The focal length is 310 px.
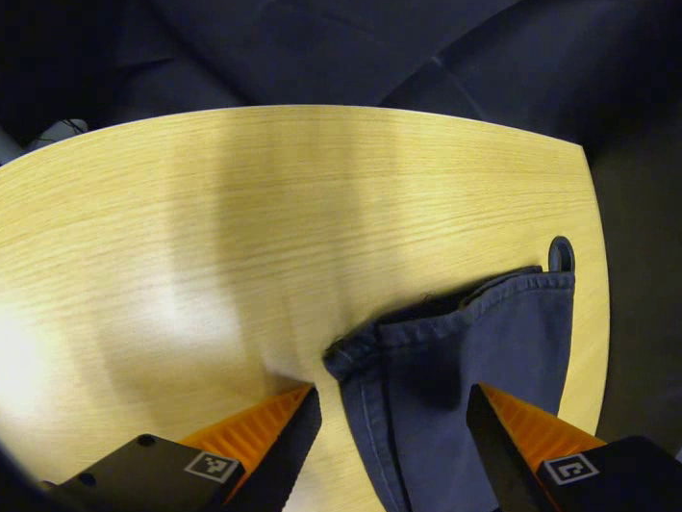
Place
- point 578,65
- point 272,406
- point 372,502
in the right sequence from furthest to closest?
point 578,65 > point 372,502 > point 272,406

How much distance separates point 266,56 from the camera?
43.6 cm

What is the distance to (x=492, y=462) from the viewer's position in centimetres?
8.3

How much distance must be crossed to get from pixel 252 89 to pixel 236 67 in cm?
6.7

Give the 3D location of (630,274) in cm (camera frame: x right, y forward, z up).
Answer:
(35.9, 25.9, -2.2)

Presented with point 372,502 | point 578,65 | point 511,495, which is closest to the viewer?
point 511,495

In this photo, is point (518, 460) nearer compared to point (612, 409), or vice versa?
point (518, 460)

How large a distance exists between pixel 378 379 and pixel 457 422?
2.81 inches

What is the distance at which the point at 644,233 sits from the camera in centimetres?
23.0

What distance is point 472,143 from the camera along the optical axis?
22.0 centimetres

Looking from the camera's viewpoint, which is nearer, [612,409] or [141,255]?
[141,255]

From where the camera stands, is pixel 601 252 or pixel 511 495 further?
pixel 601 252

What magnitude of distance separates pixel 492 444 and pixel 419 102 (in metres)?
0.542

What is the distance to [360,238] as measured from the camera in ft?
0.588

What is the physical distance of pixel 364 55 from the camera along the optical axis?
1.309ft

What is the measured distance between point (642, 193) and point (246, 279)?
414 mm

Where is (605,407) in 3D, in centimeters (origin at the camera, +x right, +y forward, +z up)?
(40.7, 29.5, -27.9)

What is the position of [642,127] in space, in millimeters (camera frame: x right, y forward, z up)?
(337, 197, 186)

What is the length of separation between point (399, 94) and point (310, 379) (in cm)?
50.3

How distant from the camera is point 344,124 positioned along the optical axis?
7.10 inches

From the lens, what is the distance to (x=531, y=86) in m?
0.315

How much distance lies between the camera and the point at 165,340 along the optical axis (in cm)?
13.7

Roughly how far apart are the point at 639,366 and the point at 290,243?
18.08 inches
